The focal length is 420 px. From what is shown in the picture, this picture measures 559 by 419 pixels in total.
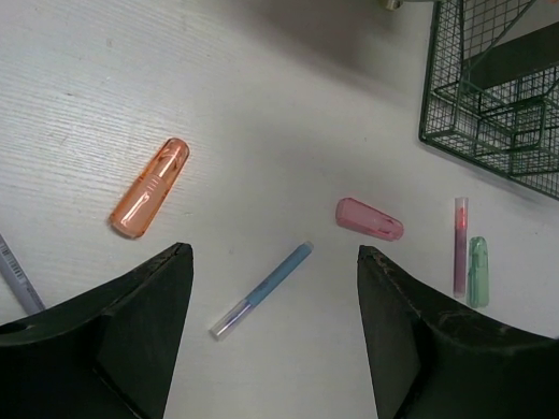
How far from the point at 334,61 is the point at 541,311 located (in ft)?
1.493

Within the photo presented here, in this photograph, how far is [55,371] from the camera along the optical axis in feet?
0.213

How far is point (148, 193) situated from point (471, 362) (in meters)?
0.296

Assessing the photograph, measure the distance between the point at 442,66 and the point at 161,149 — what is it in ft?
1.187

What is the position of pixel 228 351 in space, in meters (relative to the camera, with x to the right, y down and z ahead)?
(-0.043, 0.120, 0.357)

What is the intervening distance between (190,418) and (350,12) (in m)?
0.418

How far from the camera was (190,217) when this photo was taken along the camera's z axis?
1.143 ft

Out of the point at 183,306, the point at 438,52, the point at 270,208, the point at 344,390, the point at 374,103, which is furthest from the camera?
the point at 438,52

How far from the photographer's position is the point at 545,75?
60.3 centimetres

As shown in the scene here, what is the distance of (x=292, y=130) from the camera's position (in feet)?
1.313

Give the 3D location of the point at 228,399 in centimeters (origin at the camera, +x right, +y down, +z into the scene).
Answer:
(-4.3, 15.9, 35.5)

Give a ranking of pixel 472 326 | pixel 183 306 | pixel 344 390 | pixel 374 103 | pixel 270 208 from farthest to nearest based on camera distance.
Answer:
pixel 374 103 > pixel 344 390 > pixel 270 208 > pixel 183 306 > pixel 472 326

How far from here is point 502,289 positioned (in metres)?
0.542

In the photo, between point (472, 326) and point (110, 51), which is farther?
point (110, 51)

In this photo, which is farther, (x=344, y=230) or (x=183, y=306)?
(x=344, y=230)

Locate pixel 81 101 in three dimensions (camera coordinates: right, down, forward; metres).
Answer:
(-0.147, -0.080, 0.313)

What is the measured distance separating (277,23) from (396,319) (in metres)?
0.367

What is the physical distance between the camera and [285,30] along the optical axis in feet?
1.320

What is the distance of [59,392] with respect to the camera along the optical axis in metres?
0.066

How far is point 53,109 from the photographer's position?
0.997 ft

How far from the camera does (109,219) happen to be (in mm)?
317

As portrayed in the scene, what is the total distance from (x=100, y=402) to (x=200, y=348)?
27.9 centimetres

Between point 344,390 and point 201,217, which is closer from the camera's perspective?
point 201,217
